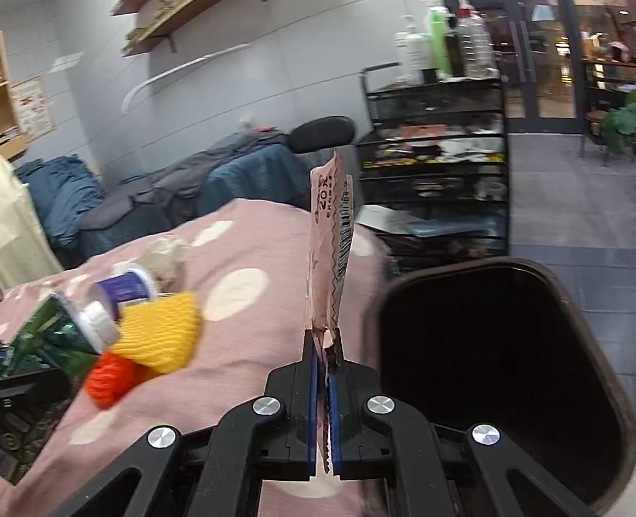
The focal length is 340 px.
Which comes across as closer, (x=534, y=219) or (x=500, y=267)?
(x=500, y=267)

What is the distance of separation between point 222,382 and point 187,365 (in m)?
0.054

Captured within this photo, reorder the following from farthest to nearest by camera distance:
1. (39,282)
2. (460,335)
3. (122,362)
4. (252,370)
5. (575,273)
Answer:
(575,273)
(39,282)
(460,335)
(122,362)
(252,370)

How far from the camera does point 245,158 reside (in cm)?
115.6

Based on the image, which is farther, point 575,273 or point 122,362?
point 575,273

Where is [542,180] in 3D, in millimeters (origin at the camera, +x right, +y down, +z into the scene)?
(1755, -613, 2171)

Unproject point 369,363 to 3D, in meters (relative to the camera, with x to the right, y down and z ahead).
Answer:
(0.044, 0.091, 0.279)

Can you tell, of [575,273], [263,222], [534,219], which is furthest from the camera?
[534,219]

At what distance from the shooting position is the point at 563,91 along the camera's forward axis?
281.7 centimetres

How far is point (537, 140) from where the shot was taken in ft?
9.909

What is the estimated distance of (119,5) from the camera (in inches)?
49.26

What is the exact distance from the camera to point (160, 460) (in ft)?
0.194

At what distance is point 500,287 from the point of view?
346 millimetres

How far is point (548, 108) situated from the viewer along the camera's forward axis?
3.055 meters

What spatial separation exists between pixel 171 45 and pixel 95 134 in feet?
4.699

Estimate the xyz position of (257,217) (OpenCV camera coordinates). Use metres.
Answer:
(-0.085, -0.057, 0.464)

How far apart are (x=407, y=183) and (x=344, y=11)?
34.63 inches

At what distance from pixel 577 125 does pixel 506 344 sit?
410.9 cm

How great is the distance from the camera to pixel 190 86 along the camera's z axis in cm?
161.3

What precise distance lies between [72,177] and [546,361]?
2.802m

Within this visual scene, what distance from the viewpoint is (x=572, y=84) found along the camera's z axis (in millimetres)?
2703

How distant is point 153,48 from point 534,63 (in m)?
3.889

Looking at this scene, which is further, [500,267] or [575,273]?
[575,273]
